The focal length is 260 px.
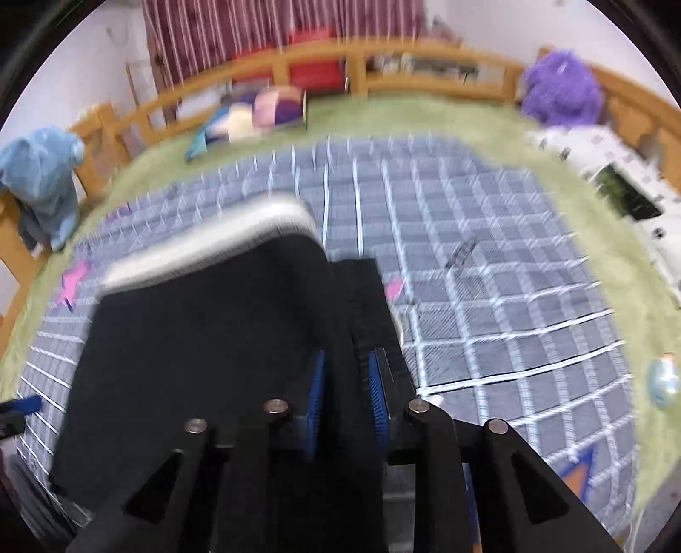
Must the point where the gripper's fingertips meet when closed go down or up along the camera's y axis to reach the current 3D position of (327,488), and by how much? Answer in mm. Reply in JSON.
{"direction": "down", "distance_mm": 62}

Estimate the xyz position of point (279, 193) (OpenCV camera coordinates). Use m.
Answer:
(-0.097, -0.143, 0.361)

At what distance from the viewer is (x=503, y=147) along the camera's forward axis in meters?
0.480

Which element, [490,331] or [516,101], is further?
[516,101]

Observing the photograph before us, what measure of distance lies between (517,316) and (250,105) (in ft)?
2.663

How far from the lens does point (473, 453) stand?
0.200 ft

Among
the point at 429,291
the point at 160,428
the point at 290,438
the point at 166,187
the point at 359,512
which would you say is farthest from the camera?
the point at 166,187

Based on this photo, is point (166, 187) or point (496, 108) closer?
point (166, 187)

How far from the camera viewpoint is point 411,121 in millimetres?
587

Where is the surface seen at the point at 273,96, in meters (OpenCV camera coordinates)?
(-0.217, -0.584, 0.615)

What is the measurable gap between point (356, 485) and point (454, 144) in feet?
1.886

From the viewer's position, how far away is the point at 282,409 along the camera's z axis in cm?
7.4

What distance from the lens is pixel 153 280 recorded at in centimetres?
19.0

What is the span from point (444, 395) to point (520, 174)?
34.6 centimetres

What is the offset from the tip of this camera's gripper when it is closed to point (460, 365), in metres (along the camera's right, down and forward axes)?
(0.088, 0.022, 0.055)

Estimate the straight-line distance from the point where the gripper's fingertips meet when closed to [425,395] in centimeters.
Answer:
8.2

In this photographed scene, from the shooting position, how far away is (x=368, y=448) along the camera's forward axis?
0.365ft

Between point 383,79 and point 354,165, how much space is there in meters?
0.707

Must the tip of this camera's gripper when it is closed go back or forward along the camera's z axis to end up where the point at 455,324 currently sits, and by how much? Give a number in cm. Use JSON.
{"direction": "forward", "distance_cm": 7.9}

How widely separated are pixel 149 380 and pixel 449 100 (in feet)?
3.750

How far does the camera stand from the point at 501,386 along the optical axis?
16.6 cm

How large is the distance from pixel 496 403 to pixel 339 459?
0.412ft

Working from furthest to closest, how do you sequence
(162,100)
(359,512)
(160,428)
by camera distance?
(162,100)
(160,428)
(359,512)

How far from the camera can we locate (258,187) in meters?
0.383

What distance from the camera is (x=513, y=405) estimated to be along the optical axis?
0.155 metres

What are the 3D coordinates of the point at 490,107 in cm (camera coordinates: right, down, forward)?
(56.1, -70.6, 71.9)

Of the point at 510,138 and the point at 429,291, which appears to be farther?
the point at 510,138
